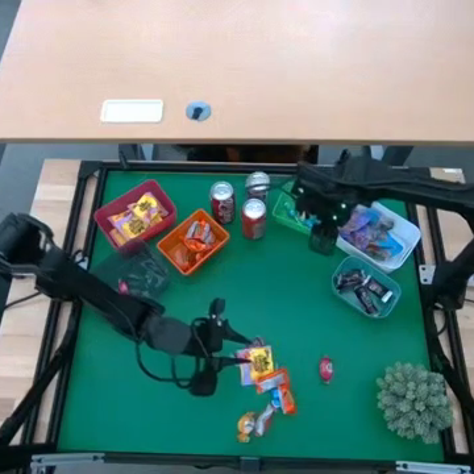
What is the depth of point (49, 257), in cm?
67.6
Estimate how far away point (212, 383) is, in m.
0.78
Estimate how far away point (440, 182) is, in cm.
68.9
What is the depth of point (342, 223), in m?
0.88
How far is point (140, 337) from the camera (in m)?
0.76
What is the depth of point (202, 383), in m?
0.78
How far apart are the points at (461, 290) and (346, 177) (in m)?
0.40
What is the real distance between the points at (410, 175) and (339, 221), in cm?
19.5
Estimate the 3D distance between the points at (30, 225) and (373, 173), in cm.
58.7
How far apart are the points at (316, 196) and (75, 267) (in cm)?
45.1
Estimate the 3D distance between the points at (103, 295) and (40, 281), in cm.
23.9
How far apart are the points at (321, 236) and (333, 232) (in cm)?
3.5
